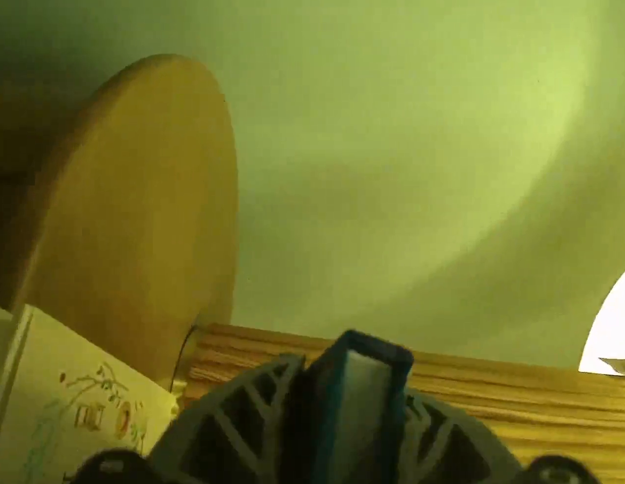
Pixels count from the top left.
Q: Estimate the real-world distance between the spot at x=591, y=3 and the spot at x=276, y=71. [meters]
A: 0.339 meters.
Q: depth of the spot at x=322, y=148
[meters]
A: 0.632 meters.
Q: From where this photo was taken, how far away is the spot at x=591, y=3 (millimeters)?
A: 428 millimeters.
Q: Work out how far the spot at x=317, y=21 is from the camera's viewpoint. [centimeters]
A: 49.3 centimeters.
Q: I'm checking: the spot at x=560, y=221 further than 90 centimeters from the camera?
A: No.
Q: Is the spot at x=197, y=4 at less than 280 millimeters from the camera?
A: No.
